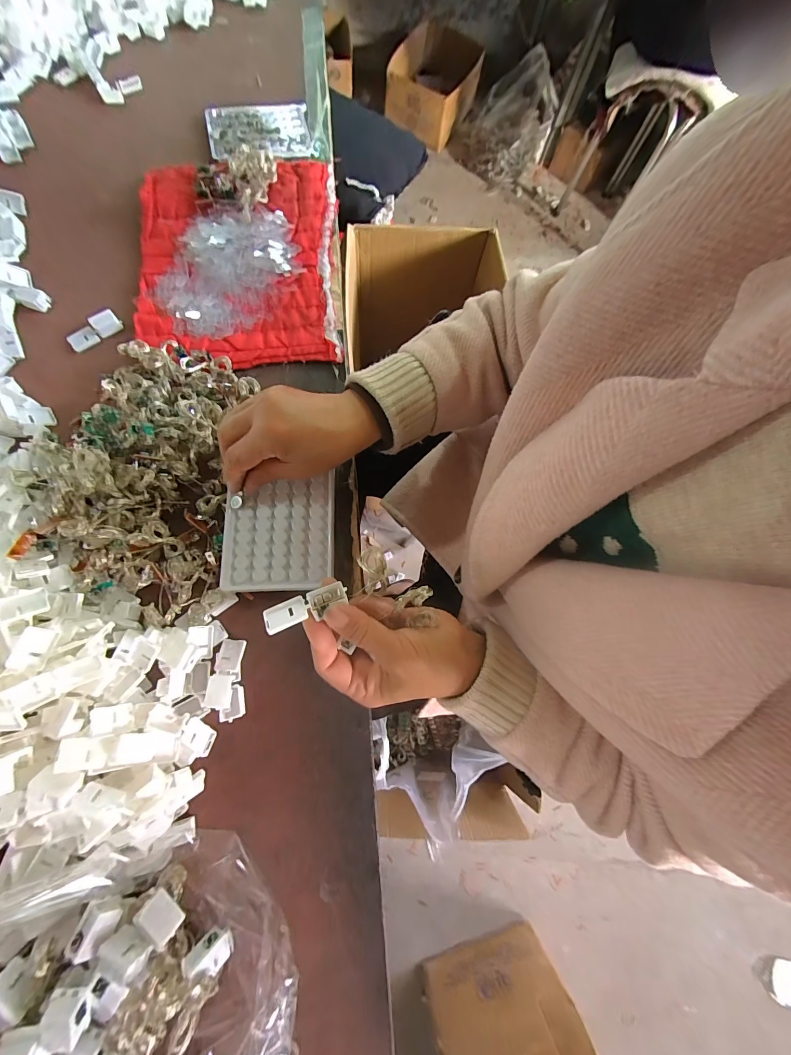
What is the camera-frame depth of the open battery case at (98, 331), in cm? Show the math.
Edges: (68, 344), (117, 318)
True size parallel to the image plane ≈ 6.0 cm
Apparent size = √((117 - 68)² + (344 - 318)²) = 55 px
Focal length ≈ 360 px
Depth = focal length · true size / apparent size = 360 · 6.0 / 55 = 39.3 cm
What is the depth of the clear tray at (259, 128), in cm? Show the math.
Edges: (207, 135), (309, 131)
True size parallel to the image plane ≈ 13.6 cm
Apparent size = √((309 - 207)² + (135 - 131)²) = 102 px
Depth = focal length · true size / apparent size = 360 · 13.6 / 102 = 48.0 cm
